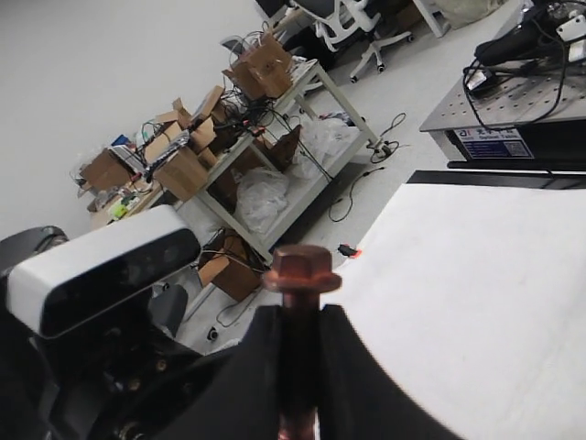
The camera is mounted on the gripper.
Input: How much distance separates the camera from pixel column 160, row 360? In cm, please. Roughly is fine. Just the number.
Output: 18
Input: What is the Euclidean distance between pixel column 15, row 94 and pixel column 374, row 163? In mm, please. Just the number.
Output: 2837
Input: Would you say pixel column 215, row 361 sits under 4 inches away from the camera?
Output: no
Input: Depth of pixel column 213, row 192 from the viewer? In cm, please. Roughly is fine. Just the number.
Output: 300
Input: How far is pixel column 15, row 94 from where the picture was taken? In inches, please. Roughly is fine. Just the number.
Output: 140
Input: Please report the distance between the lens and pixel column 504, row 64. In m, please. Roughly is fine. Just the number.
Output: 0.75
